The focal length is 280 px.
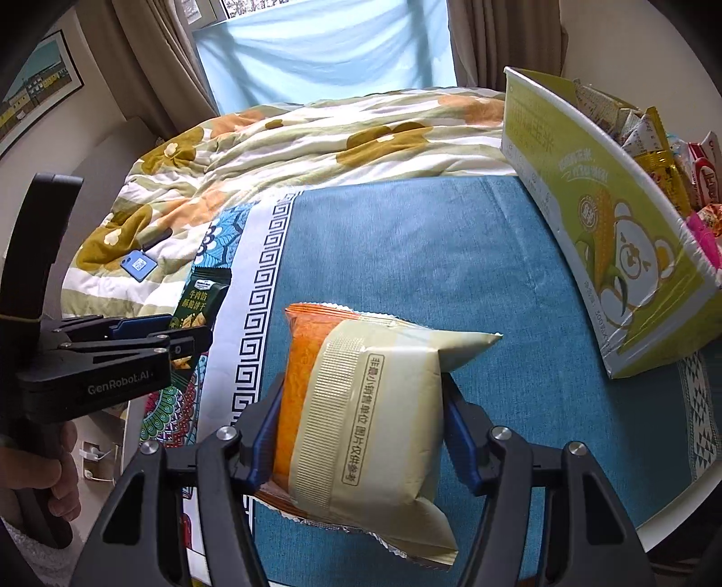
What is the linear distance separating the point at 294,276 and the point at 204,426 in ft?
0.514

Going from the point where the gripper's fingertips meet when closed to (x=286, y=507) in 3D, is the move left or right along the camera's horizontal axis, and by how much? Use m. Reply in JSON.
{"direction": "left", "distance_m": 0.032}

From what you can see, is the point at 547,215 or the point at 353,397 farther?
the point at 547,215

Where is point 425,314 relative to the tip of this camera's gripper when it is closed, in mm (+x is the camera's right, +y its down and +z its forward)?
(47, -32, 75)

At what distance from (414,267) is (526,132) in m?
0.194

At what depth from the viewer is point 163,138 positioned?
92.4 cm

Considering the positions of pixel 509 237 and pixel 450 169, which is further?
pixel 450 169

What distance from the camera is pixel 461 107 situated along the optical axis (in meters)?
0.622

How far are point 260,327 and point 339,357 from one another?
153 millimetres

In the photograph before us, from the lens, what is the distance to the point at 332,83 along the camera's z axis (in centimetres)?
96.8

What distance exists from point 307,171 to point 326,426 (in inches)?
26.09

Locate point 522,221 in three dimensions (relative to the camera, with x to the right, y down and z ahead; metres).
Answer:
(0.155, -0.083, 0.225)

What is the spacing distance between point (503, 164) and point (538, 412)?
566 millimetres

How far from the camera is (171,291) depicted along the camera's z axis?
54.9cm

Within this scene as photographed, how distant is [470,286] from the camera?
207mm

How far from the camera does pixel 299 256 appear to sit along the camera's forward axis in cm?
25.8

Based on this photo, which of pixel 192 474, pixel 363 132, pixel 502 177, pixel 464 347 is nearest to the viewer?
pixel 192 474

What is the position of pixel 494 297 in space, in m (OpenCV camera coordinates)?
(0.103, -0.008, 0.198)

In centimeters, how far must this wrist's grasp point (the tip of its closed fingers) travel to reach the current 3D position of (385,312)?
9.1

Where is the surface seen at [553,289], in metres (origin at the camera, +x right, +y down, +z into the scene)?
(0.159, -0.015, 0.189)

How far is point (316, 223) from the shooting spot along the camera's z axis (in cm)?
27.4

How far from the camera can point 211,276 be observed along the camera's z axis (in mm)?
180

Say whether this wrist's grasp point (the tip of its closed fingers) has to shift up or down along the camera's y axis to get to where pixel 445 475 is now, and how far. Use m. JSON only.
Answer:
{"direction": "down", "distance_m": 0.068}

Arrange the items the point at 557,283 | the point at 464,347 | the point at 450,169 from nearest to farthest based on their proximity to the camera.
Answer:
the point at 464,347 < the point at 557,283 < the point at 450,169

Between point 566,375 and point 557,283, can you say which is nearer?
point 566,375

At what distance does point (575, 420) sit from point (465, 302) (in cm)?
12.6

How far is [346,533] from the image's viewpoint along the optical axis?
0.136 m
